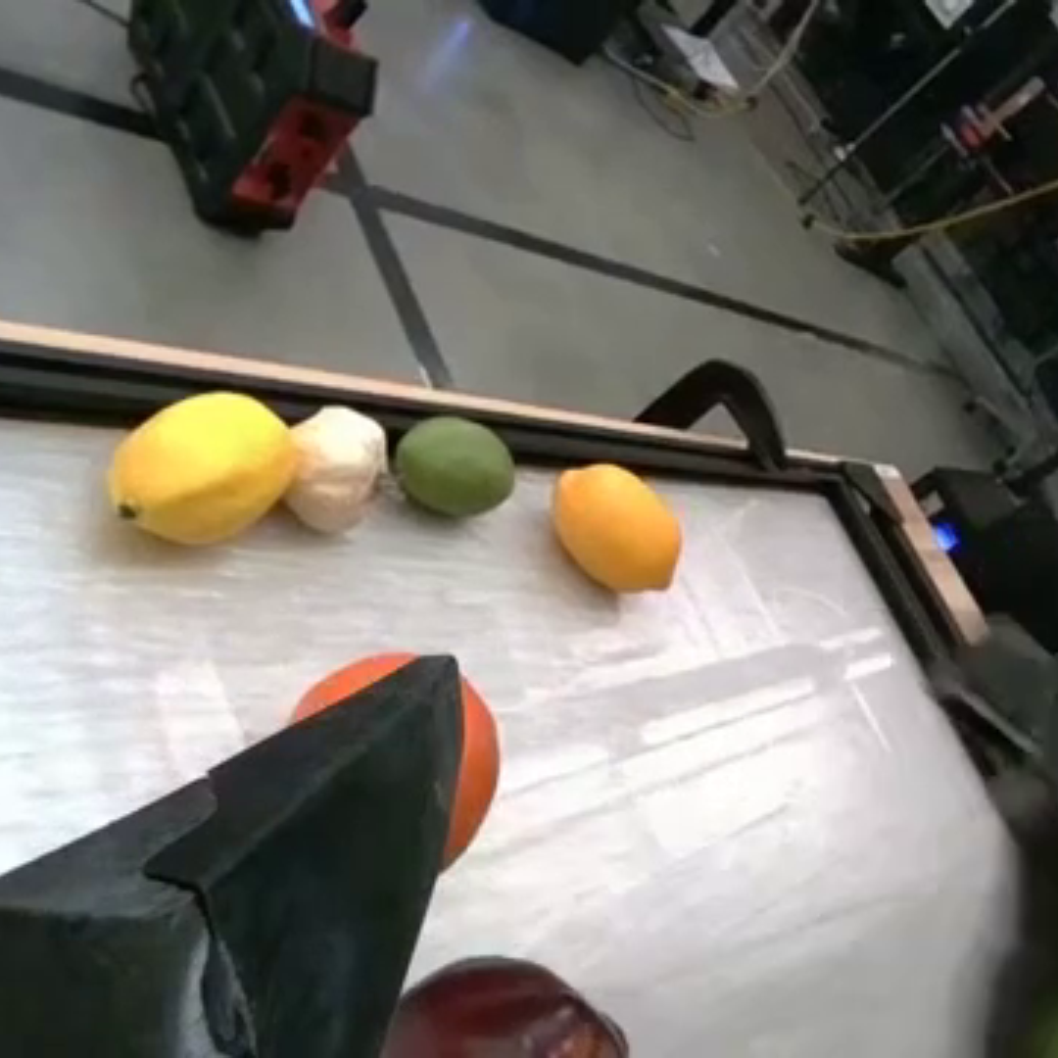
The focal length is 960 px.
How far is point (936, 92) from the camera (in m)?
4.364
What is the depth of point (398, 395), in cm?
45.9
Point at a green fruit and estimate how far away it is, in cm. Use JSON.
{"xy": [456, 471], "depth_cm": 42.4}
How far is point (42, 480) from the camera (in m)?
0.324
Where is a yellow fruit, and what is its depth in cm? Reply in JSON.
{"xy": [201, 471], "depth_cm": 31.6}
